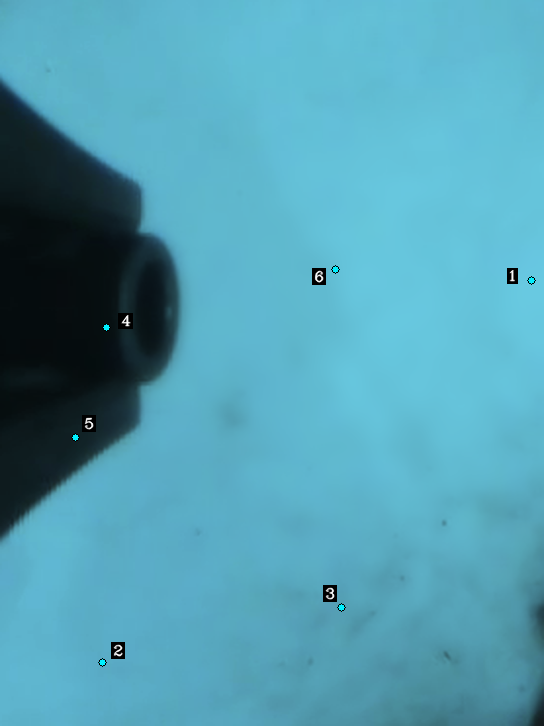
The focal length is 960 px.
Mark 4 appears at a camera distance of 10.5 cm.
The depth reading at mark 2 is 27.5 cm.
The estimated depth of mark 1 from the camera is 32.5 cm.
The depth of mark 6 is 28.6 cm.
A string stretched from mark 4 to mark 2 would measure 19.3 cm.
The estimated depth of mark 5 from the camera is 10.0 cm.
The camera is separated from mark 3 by 31.2 cm.
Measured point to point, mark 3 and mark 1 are 12.7 cm apart.
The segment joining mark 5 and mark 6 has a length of 19.4 cm.
